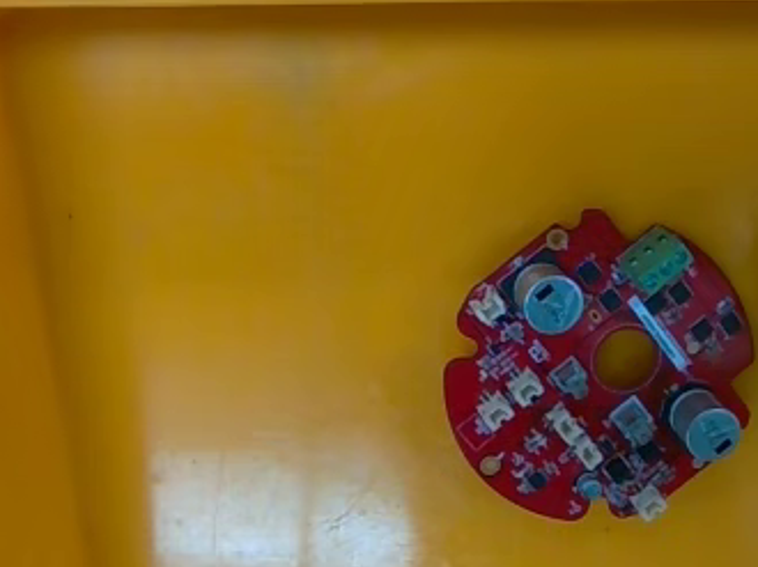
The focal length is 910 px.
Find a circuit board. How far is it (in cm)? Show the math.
Pixel: (531, 407)
Endpoints: (480, 476), (718, 270)
Span in the image = sqrt((718 - 480)^2 + (476 - 270)^2) = 315 px
Physical span: about 9.1 cm
Distance = focal length * physical span / span in the image = 910 * 9.1 / 315 = 26.3 cm
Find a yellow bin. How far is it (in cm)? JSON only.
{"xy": [214, 152], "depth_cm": 24.7}
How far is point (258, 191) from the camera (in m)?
0.250
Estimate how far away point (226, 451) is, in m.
0.277
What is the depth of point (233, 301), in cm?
26.1
